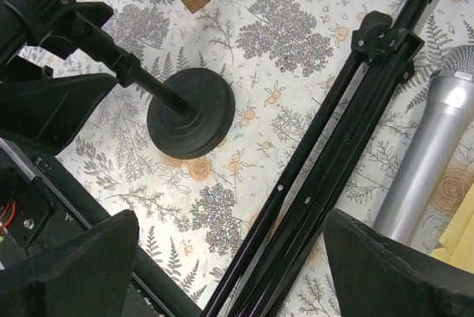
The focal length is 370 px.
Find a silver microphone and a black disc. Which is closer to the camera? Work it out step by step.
Silver microphone: at (461, 83), depth ≈ 29.3 cm
Black disc: at (187, 134), depth ≈ 42.7 cm
Depths: 29.3 < 42.7
Closer to the camera: silver microphone
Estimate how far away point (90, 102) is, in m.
0.28
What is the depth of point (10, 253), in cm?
51.4
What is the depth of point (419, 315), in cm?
7.3
